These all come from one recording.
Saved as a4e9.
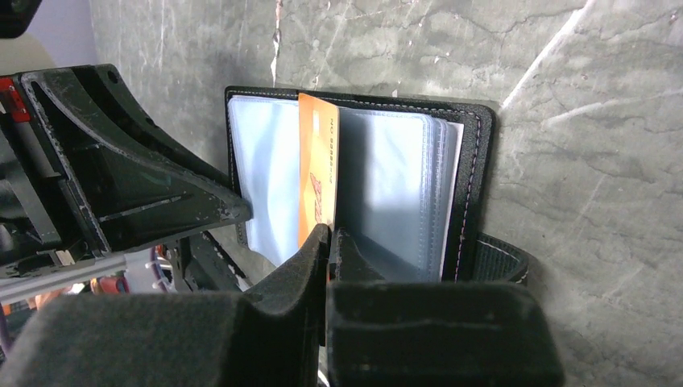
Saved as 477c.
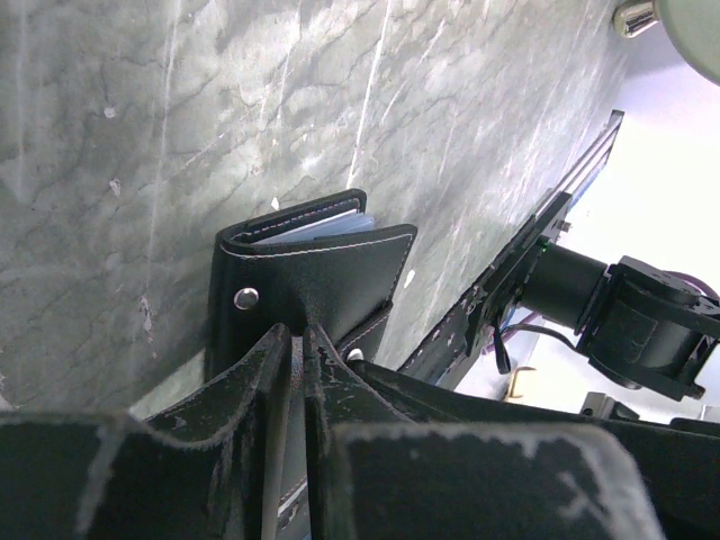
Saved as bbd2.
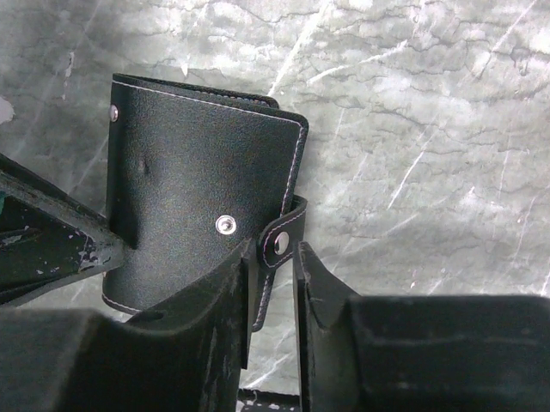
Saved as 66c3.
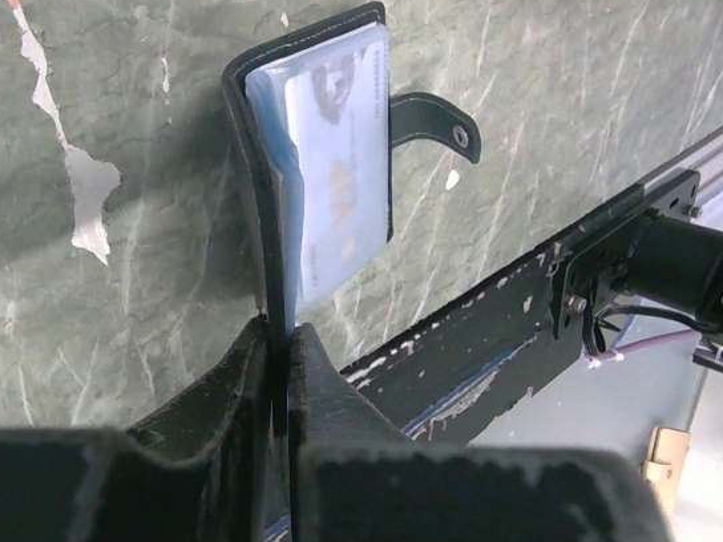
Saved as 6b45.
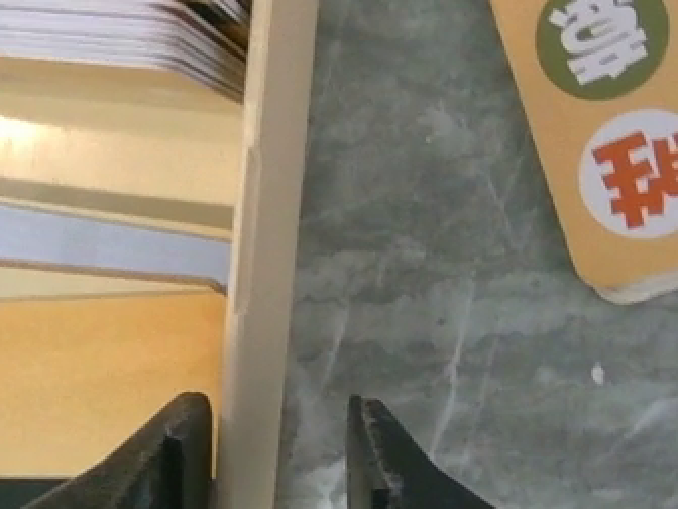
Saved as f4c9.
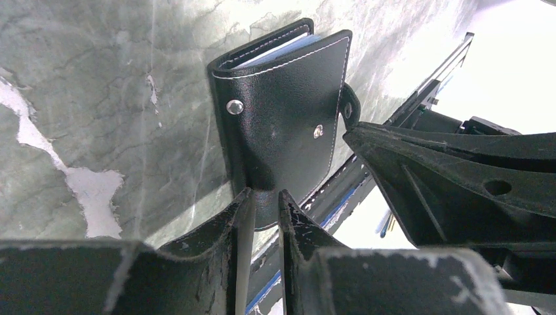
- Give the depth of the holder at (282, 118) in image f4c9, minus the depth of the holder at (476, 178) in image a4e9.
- 1.1 inches
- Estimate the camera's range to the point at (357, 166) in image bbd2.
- 7.0 inches
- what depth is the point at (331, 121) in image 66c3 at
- 7.3 inches
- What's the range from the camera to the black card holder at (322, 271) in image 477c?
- 5.8 inches
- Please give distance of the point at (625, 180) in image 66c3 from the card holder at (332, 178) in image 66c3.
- 12.1 inches
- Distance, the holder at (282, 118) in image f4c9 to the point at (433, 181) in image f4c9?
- 3.4 inches
